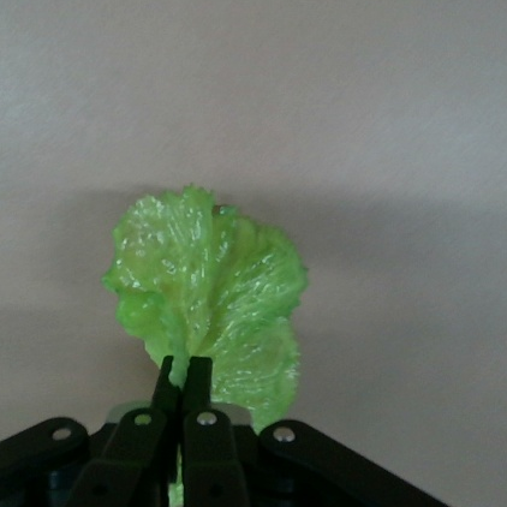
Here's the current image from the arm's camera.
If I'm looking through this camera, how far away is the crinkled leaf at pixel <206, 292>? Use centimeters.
The camera is 15.7 centimeters from the crinkled leaf at pixel <206, 292>.
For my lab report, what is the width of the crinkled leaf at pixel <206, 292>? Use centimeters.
Roughly 7.7 centimeters.
